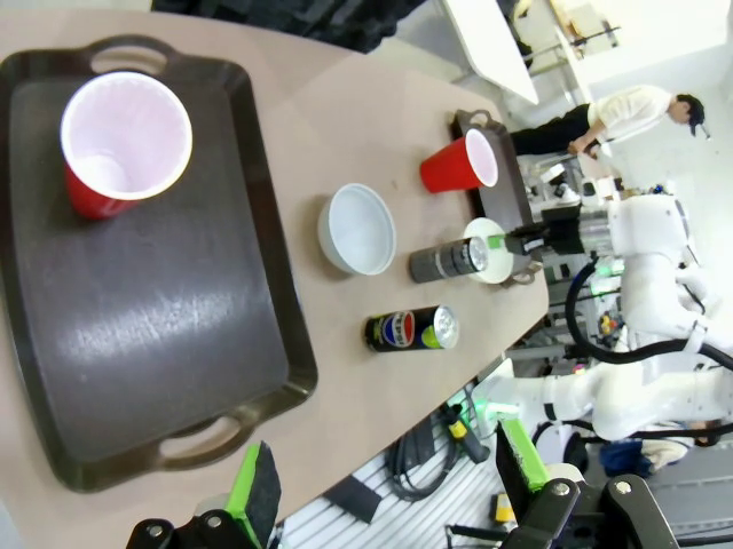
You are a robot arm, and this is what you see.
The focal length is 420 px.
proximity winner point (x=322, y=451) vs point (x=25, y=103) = point (x=25, y=103)
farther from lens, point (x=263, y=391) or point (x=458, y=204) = point (x=458, y=204)
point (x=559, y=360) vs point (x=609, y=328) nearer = point (x=609, y=328)
